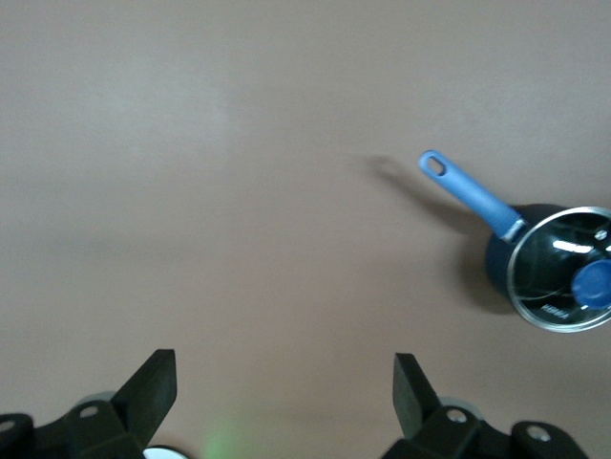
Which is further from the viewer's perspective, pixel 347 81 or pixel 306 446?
pixel 306 446

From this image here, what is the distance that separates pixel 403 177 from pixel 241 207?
0.809ft

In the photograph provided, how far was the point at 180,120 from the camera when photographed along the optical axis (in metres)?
0.54

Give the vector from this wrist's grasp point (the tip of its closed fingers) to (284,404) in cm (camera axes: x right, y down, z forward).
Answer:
(-3.2, 23.2, 47.0)

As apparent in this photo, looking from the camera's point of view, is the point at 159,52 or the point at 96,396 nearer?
the point at 159,52

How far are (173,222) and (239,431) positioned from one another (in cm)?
38.5

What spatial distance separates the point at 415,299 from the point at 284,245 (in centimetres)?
22.4

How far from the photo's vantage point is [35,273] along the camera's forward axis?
0.60 meters

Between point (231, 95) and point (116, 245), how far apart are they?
295 mm

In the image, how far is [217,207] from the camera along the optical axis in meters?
0.56

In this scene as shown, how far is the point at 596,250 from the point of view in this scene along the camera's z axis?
462 mm

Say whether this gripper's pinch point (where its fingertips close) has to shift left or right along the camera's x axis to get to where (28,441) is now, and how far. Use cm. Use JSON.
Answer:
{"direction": "left", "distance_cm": 6.4}

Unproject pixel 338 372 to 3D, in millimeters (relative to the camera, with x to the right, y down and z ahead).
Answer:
(50, 232, 618)

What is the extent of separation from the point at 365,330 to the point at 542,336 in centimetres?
28.7

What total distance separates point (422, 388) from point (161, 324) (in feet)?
1.88

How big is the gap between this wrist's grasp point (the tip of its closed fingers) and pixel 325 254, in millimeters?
413

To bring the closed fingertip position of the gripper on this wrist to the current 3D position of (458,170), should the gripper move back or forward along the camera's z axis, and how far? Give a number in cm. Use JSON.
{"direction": "forward", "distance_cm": 28.4}

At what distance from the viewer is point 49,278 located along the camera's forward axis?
1.962 ft

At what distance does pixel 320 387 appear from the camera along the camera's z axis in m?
0.62

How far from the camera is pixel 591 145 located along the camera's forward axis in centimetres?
52.8

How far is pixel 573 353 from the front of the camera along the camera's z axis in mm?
598

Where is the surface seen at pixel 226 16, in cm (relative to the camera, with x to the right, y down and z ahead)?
(-11.3, -29.9, 50.7)

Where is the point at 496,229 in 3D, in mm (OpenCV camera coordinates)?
(244, -5, 477)

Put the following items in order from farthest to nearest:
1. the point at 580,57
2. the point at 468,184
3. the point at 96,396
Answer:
1. the point at 96,396
2. the point at 580,57
3. the point at 468,184

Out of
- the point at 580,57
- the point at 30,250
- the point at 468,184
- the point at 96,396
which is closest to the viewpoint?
the point at 468,184

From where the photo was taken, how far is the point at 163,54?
1.705ft

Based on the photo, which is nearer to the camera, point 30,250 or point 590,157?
point 590,157
